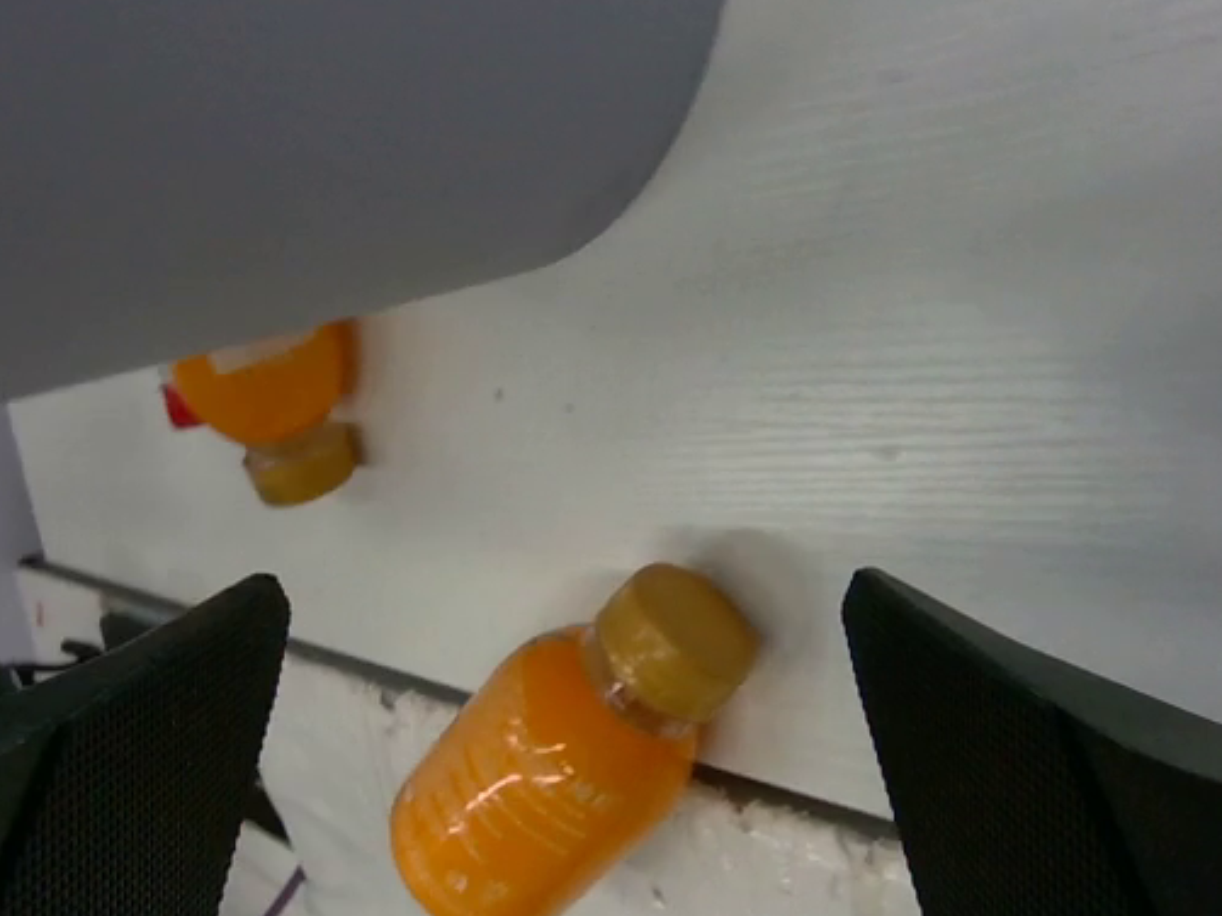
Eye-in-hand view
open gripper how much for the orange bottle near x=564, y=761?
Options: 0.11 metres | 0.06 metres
0.06 metres
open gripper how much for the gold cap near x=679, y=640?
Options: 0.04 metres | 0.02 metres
0.04 metres
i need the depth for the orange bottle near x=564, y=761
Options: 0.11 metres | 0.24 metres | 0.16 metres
0.24 metres
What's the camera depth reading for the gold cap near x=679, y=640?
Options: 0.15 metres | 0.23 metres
0.23 metres
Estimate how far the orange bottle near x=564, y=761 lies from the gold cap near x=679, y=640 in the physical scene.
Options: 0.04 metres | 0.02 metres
0.04 metres
